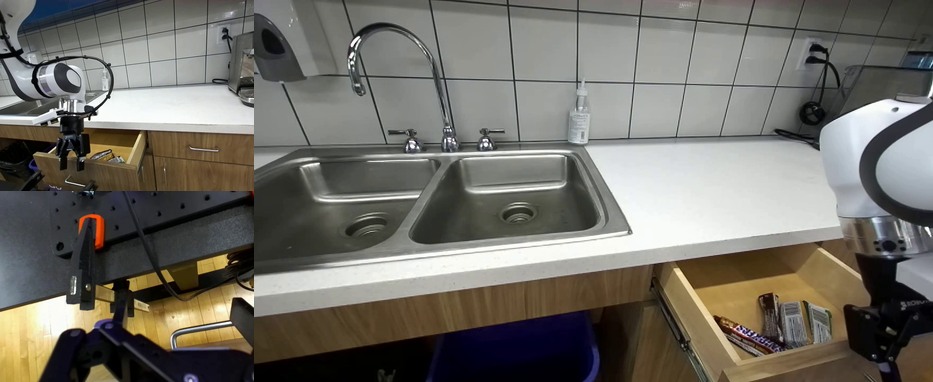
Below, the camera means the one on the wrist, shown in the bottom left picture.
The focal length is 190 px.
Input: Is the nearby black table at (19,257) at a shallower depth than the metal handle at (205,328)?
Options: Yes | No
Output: No
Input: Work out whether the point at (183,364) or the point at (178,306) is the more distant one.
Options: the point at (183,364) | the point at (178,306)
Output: the point at (178,306)
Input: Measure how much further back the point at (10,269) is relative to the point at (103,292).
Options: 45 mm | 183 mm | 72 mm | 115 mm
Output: 45 mm
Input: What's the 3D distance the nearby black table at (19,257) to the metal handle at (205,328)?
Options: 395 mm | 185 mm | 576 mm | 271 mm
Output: 271 mm
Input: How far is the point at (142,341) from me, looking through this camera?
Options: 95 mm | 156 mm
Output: 95 mm
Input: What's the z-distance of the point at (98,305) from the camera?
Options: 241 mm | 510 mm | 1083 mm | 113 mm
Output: 1083 mm
